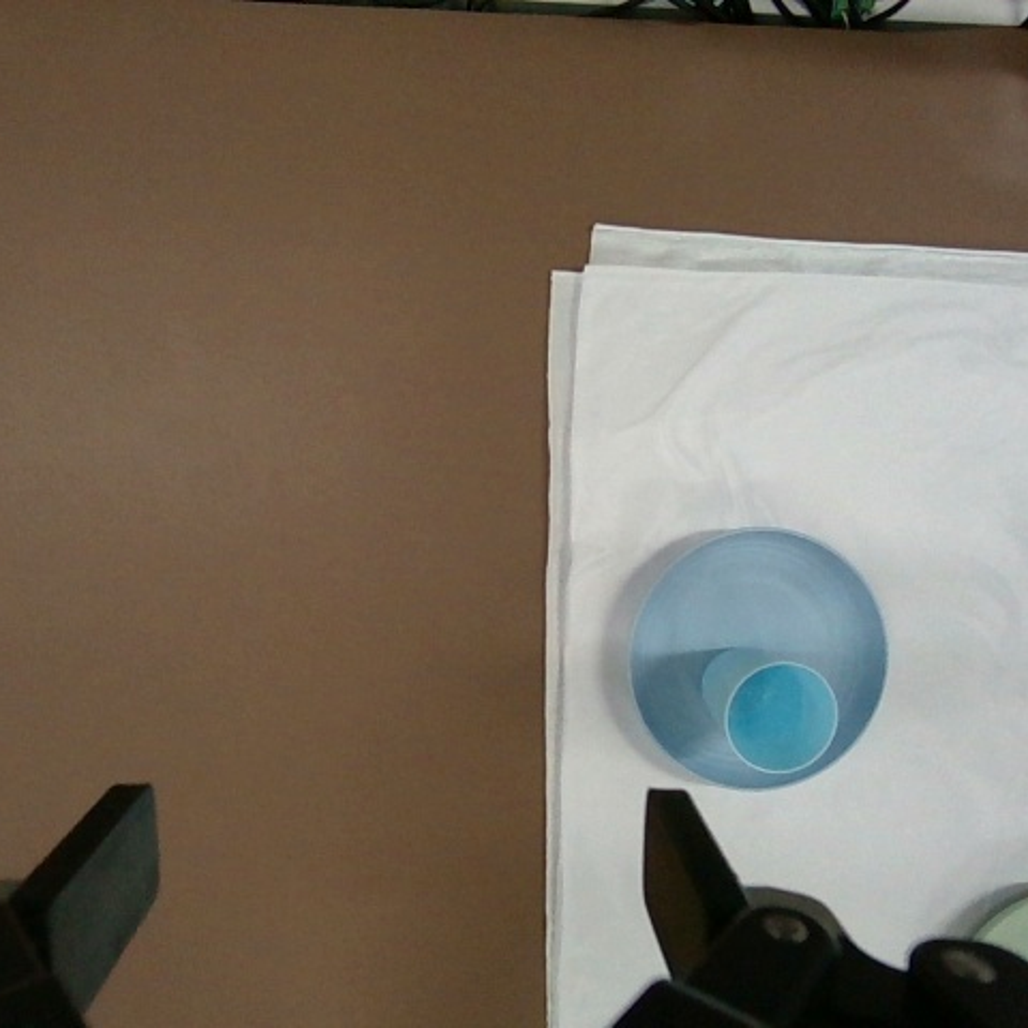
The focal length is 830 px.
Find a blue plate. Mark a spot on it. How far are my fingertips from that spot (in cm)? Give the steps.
Where the fingertips would meet: at (400, 837), depth ≈ 16.4 cm
Blue plate: at (761, 611), depth ≈ 63.3 cm
Forward = object depth - fingertip depth = 63.3 - 16.4 = 46.9 cm
Right of the fingertips ≈ 24.7 cm
Down from the fingertips ≈ 0.5 cm
Distance = sqrt(forward^2 + right^2 + down^2) = sqrt(46.9^2 + 24.7^2 + 0.5^2) = 53.0 cm
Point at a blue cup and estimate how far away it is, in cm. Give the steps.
Pixel: (778, 712)
Edges: (700, 688), (833, 736)
Size in the image = sqrt((833 - 700)^2 + (736 - 688)^2) = 141 px
Actual size ≈ 9.4 cm
Distance = focal length * actual size / size in the image = 830 * 9.4 / 141 = 55.3 cm
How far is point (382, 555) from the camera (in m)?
0.628
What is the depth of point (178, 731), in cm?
62.8
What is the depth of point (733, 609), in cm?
63.2
